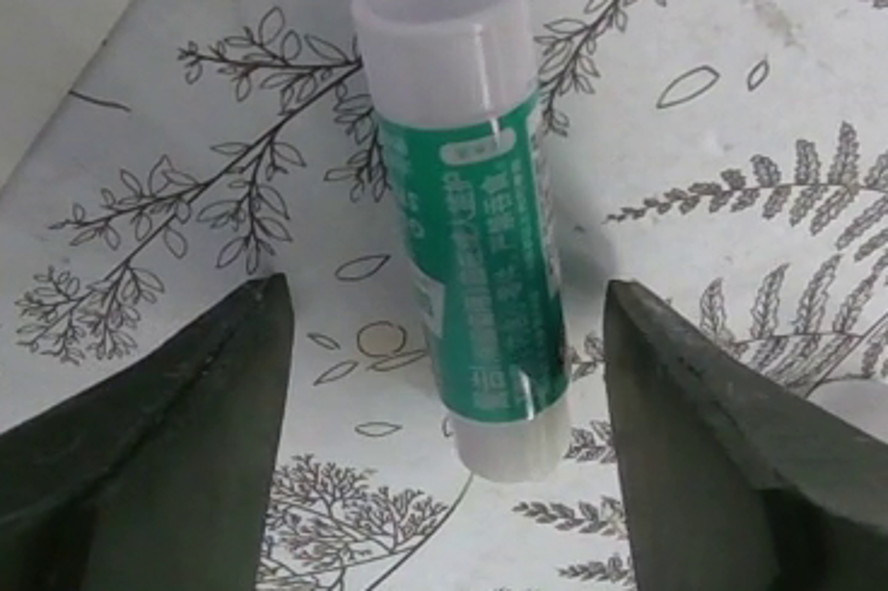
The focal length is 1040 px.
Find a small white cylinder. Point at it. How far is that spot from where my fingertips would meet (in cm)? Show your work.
Where the fingertips would meet: at (445, 303), depth ≈ 14.9 cm
Small white cylinder: at (445, 27), depth ≈ 10.7 cm
Ahead = object depth − fingertip depth = 10.7 − 14.9 = -4.2 cm
Right of the fingertips ≈ 0.1 cm
Down from the fingertips ≈ -3.4 cm
Distance = √(ahead² + right² + down²) = √((-4.2)² + 0.1² + (-3.4)²) = 5.4 cm
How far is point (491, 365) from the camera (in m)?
0.135
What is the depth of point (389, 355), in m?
0.158
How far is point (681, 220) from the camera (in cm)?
14.7
